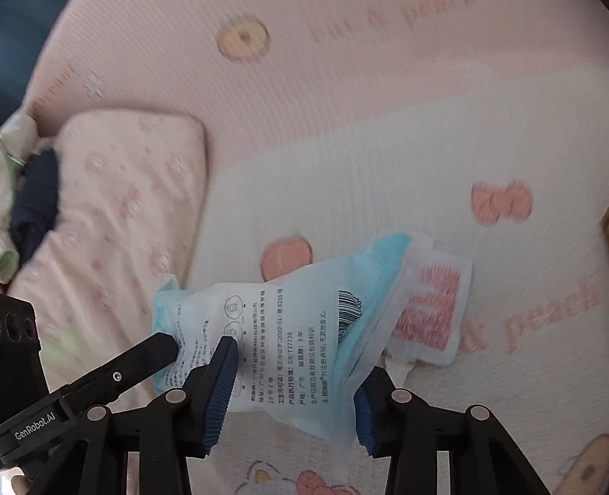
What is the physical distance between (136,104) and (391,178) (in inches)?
16.26

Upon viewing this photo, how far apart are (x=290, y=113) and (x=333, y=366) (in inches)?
12.79

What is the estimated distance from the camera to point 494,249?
0.524 feet

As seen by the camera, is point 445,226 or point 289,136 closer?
point 445,226

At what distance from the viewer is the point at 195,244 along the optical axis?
0.332 metres

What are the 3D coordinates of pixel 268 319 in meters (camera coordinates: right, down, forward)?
(-0.015, 0.030, 0.111)

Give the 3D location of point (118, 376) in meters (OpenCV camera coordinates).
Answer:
(-0.096, 0.066, 0.108)

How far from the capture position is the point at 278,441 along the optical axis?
0.183m

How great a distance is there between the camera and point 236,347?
10.9cm

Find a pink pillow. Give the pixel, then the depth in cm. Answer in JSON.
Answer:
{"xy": [117, 219], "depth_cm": 30.6}

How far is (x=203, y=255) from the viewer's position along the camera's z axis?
321 mm

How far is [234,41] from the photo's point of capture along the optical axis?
0.912 feet

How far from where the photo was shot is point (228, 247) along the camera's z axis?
1.032ft

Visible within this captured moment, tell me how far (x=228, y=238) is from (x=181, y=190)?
0.103 m

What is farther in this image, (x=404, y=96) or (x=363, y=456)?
(x=404, y=96)

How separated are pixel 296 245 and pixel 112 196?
0.276 m

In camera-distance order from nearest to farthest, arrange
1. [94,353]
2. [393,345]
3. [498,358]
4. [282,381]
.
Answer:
[282,381], [498,358], [393,345], [94,353]

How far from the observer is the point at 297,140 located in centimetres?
33.0
